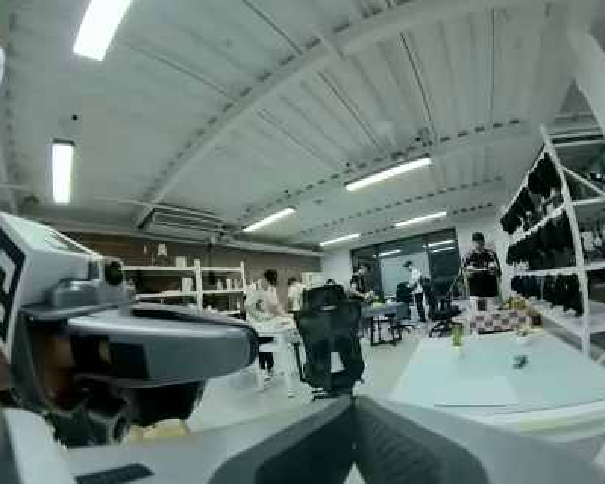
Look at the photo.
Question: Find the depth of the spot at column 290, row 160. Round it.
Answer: It's 11 feet away.

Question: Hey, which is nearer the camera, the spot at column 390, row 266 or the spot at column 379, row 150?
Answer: That would be the spot at column 379, row 150.

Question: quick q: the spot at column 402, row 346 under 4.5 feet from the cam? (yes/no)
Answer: No.

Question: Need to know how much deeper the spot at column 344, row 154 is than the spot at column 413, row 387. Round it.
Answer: About 9 feet.

